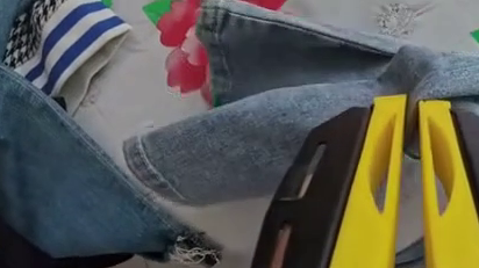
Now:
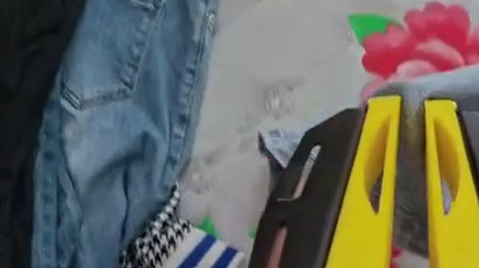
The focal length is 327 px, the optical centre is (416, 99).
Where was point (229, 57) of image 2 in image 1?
out of view
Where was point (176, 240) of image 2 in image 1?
out of view
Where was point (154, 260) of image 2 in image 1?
[39, 18]
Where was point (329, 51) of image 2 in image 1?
out of view
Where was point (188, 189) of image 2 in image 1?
out of view
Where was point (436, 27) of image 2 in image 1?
out of view
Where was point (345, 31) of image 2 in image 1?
out of view
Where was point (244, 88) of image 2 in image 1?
out of view
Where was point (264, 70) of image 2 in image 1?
out of view
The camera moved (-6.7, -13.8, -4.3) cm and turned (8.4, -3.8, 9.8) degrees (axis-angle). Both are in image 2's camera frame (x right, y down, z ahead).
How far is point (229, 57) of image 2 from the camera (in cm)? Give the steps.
Match in image 1: out of view, so can't triangulate
Estimated depth ≈ 32.1 cm
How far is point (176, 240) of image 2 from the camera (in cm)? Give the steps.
Match in image 1: out of view, so can't triangulate
Estimated depth ≈ 23.1 cm
